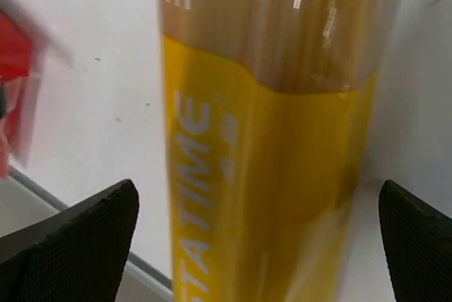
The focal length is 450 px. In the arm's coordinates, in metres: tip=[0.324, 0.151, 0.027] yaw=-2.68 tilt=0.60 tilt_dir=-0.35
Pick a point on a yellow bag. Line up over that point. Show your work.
Yellow bag: pixel (263, 237)
Spot straight below the gripper: (256, 189)
Error right in the picture: about 0.010 m
Error up in the picture: about -0.006 m
Picture right, in the arm's axes = (cos(yaw), sin(yaw)) = (cos(-2.68), sin(-2.68)) = (-0.895, -0.445)
Picture up, in the arm's axes = (-sin(yaw), cos(yaw)) = (0.445, -0.895)
Move = error right * picture right + error up * picture up = 0.010 * (-0.895, -0.445) + (-0.006) * (0.445, -0.895) = (-0.012, 0.001) m
New position = tip + move = (0.324, 0.151) + (-0.012, 0.001) = (0.312, 0.152) m
Distance to move = sqrt((-0.012)^2 + 0.001^2) = 0.012 m
Lined up to begin with (within 0.02 m)? 0.012 < 0.02, so yes
